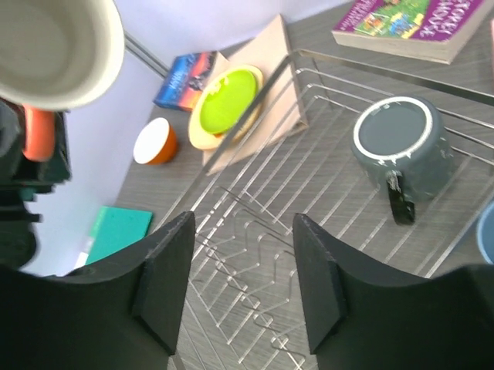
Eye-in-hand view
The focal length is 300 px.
> If you counted objects on each side of the photo's vertical midline, which side's count, left or right, would include the dark grey mug?
(A) right (B) left
A
> Looking at this photo's reflection in a mirror, which side of the picture is the dark grey mug on, right or left?
(A) left (B) right
A
